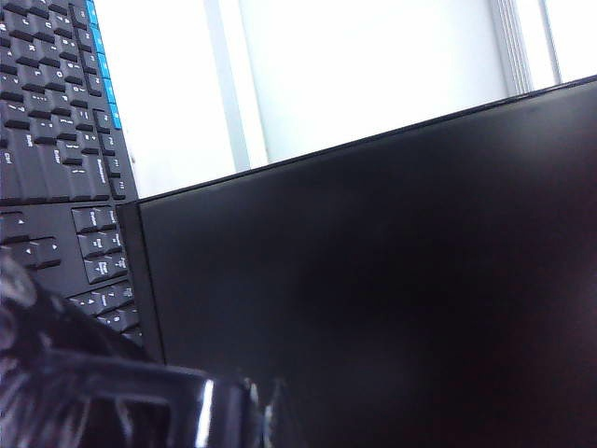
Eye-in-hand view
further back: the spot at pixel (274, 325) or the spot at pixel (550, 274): The spot at pixel (274, 325).
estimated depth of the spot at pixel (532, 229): 196 mm.
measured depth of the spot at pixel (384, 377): 220 mm.
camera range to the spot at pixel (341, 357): 227 mm.
